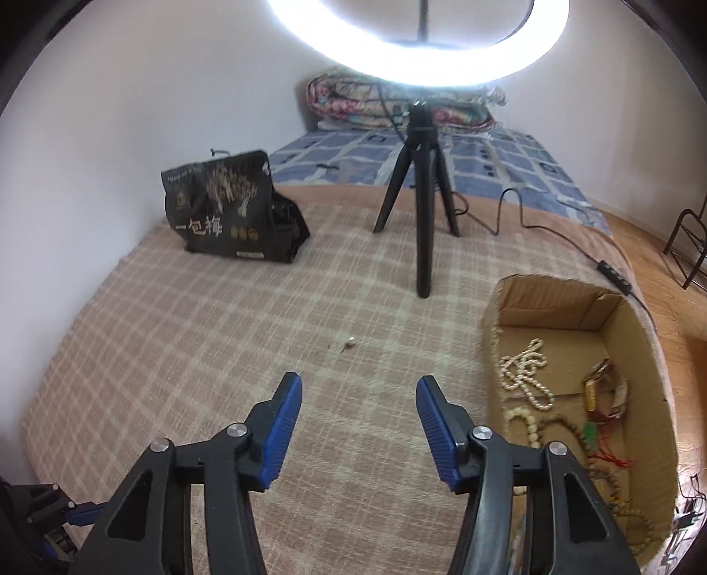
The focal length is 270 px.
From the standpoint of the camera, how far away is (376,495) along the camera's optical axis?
16.2 centimetres

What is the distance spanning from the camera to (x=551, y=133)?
3.100 ft

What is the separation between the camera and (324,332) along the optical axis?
0.870 feet

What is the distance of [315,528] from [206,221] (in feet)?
1.305

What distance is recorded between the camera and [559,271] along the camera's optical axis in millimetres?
290

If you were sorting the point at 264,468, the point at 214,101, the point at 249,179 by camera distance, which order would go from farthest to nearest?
the point at 214,101 > the point at 249,179 > the point at 264,468

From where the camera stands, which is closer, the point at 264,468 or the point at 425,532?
the point at 264,468

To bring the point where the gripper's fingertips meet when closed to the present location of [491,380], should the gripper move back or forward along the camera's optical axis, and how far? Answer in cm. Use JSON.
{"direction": "forward", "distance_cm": 4.6}

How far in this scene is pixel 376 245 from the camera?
1.156 ft

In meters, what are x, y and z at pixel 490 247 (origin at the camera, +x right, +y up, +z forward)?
(0.184, 0.082, 0.332)

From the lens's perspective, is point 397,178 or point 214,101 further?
point 214,101

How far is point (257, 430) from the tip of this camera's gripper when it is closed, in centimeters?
6.3

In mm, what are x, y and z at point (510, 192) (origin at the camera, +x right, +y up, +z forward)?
(331, 246, 478)

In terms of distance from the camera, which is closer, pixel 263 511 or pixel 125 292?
pixel 263 511

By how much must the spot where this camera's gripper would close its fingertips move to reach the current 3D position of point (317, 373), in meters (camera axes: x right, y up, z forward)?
(-0.035, -0.022, 0.106)

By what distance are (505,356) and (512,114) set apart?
146.7 centimetres

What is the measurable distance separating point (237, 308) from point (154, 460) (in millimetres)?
262

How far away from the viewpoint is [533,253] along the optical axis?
1.045ft

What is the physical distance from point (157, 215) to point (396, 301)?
1.955ft

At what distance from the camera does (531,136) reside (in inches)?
36.57

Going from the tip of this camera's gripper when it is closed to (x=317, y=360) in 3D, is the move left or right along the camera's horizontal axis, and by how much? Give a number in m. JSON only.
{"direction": "left", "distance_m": 0.036}

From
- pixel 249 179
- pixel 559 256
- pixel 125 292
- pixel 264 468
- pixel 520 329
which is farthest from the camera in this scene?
pixel 125 292

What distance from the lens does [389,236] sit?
0.363 metres

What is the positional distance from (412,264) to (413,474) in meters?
0.234

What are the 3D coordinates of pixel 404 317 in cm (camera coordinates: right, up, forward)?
(4.8, -1.0, 26.9)

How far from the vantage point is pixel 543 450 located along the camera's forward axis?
2.50 inches

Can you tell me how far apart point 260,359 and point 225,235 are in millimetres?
200
